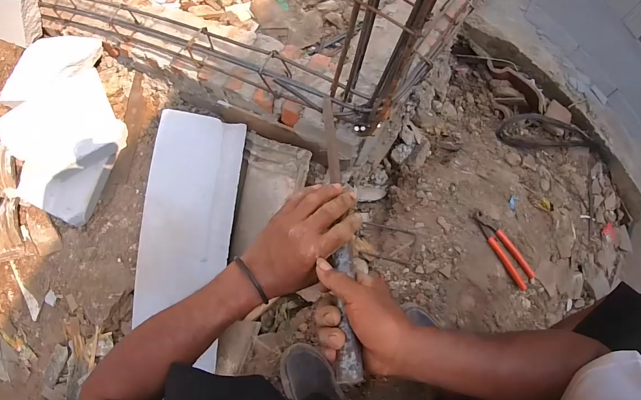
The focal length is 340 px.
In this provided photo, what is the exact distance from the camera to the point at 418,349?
0.938 ft

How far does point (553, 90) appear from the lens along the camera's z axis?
32.21 inches

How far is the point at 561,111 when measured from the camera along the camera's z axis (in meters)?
0.829

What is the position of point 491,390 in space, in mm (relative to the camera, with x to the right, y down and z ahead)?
(175, 186, 271)

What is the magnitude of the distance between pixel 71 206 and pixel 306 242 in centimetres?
57.5

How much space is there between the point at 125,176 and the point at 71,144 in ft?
0.598

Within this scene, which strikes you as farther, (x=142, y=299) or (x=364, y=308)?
(x=142, y=299)

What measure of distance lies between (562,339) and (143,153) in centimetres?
87.0

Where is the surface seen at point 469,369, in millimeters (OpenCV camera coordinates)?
(146, 159, 276)

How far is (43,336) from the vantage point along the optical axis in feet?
2.091

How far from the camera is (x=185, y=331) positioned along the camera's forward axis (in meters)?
0.325

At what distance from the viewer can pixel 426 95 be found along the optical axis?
878 mm

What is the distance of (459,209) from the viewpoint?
77.0 centimetres

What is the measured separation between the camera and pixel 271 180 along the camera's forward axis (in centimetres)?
74.3

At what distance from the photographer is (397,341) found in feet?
0.952

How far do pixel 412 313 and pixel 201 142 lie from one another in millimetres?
567

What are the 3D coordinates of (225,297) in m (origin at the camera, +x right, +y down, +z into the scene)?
(-0.101, 0.106, 0.349)

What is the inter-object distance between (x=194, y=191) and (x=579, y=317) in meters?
0.754

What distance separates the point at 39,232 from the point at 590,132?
1576 millimetres
